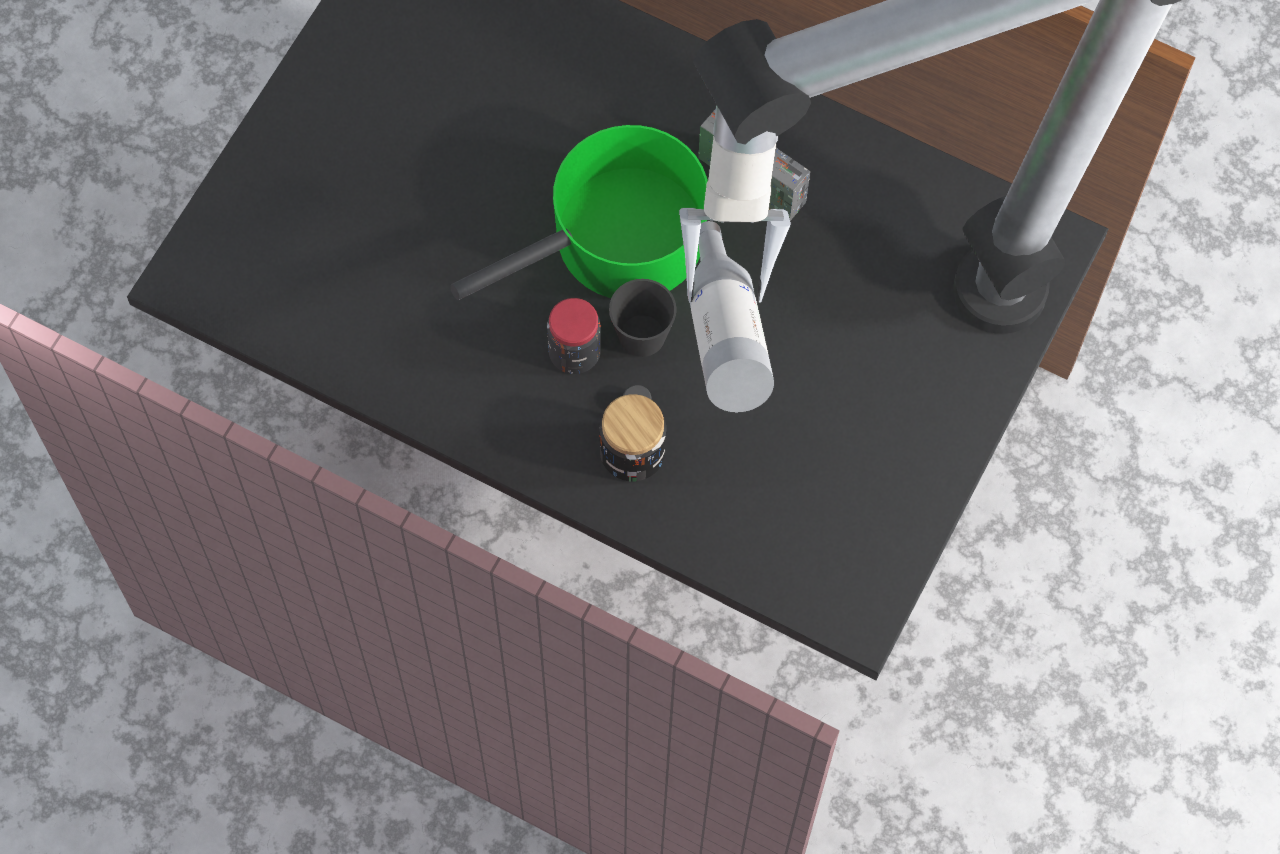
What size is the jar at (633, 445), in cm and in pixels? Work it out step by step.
Real size ≈ 11.4 cm
Edges: (633, 394), (633, 480)
Size in pixels = 480 − 394 = 86 px
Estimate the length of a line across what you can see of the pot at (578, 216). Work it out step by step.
Real size ≈ 17.7 cm
Edges: (577, 144), (579, 281)
Size in pixels = √((579 − 577)² + (281 − 144)²) = 137 px
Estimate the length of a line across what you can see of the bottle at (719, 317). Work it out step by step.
Real size ≈ 7.5 cm
Edges: (693, 322), (757, 310)
Size in pixels = √((757 − 693)² + (322 − 310)²) = 65 px
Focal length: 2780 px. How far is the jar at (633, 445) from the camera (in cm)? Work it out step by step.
Distance = focal length × real size ÷ size in pixels = 2780 × 11.4 ÷ 86 = 368.5 cm
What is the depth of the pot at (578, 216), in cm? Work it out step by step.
Distance = focal length × real size ÷ size in pixels = 2780 × 17.7 ÷ 137 = 359.2 cm
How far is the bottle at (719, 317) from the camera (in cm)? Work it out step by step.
Distance = focal length × real size ÷ size in pixels = 2780 × 7.5 ÷ 65 = 320.8 cm
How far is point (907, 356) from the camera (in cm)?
360.5
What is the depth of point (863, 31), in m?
2.963
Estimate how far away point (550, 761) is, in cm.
376.8
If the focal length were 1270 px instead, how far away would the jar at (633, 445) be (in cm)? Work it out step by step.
Distance = focal length × real size ÷ size in pixels = 1270 × 11.4 ÷ 86 = 168.3 cm
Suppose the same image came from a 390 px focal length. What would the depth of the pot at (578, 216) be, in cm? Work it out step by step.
Distance = focal length × real size ÷ size in pixels = 390 × 17.7 ÷ 137 = 50.4 cm
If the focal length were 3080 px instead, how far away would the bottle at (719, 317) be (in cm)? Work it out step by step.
Distance = focal length × real size ÷ size in pixels = 3080 × 7.5 ÷ 65 = 355.4 cm
